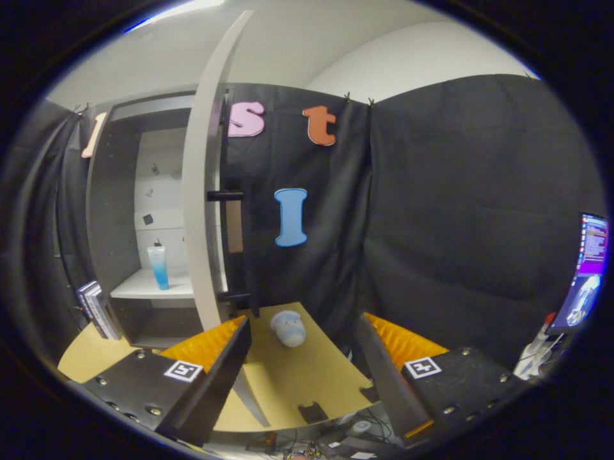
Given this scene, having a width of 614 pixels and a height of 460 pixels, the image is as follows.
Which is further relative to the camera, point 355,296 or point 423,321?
point 355,296

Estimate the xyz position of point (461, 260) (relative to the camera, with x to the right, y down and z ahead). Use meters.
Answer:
(0.640, 0.139, 0.688)

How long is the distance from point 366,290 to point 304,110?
1.24 metres

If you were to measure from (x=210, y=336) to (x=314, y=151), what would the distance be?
1.07 meters

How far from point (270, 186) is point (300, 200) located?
0.17 m

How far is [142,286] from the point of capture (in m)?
0.45

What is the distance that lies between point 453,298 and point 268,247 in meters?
0.92

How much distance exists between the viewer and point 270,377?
473 millimetres

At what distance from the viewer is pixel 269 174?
3.162ft

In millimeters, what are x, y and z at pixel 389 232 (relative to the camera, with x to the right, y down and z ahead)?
(432, 15, 1045)

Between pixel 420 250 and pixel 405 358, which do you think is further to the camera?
pixel 420 250

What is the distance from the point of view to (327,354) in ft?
1.96

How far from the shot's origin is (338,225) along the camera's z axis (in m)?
1.12

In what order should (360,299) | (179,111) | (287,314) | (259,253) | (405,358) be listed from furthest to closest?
(360,299) > (259,253) > (287,314) > (179,111) > (405,358)

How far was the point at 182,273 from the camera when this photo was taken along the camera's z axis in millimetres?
595

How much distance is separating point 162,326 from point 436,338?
3.811ft

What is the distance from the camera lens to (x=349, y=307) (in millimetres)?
1250

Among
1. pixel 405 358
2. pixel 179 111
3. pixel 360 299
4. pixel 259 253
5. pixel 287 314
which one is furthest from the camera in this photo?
pixel 360 299

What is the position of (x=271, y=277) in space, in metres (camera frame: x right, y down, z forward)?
(-0.185, 0.283, 1.053)

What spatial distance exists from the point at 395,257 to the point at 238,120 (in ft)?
3.68

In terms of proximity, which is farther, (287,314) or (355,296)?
(355,296)

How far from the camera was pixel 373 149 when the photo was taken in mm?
1112

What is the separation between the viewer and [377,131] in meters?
1.07
